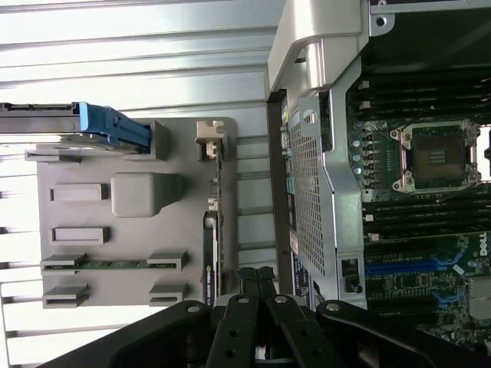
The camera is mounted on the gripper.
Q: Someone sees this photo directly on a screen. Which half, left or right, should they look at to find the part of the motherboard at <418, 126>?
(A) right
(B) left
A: (A)
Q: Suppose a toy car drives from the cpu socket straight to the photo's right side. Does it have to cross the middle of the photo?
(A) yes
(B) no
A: (B)
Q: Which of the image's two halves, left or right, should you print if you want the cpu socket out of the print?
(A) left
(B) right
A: (A)
